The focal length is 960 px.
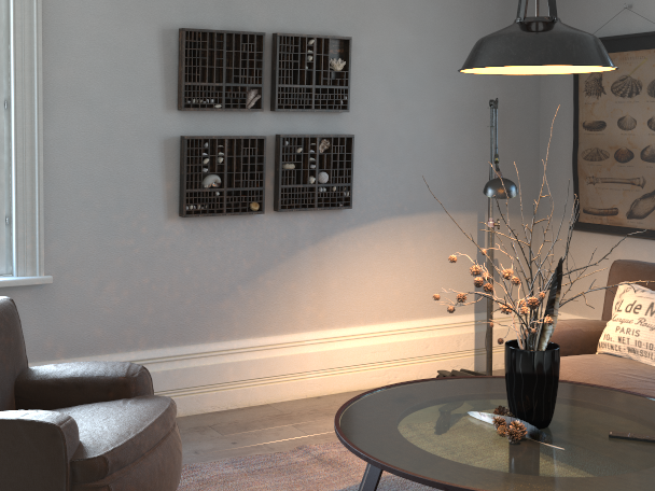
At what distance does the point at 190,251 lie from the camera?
492 centimetres

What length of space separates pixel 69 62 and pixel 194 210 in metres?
0.98

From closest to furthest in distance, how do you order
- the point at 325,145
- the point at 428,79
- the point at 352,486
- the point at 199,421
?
the point at 352,486, the point at 199,421, the point at 325,145, the point at 428,79

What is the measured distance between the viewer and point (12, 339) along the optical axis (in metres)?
3.72

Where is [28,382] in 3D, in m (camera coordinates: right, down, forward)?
(-1.17, 0.54, 3.72)

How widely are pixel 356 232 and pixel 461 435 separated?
2391 millimetres

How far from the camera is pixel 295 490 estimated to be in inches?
154

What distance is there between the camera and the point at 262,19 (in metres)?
4.99

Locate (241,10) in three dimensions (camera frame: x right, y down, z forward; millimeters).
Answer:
(-448, -1234, 4922)

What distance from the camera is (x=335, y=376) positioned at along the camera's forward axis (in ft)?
17.8

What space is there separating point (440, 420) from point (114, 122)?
228 cm

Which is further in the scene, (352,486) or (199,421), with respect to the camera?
(199,421)

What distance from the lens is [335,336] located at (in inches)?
213

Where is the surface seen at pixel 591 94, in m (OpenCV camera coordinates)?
(1.54, -0.89, 5.64)

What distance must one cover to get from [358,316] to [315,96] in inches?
50.4

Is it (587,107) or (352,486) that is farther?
(587,107)

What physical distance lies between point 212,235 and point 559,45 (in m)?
2.50

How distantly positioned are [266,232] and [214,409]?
97cm

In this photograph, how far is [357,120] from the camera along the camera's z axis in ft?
17.6

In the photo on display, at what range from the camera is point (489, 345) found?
498 cm

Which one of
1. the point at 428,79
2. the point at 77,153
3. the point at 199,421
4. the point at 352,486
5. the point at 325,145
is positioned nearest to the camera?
the point at 352,486

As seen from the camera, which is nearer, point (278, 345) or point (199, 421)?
point (199, 421)

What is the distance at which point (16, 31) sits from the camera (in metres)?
4.32
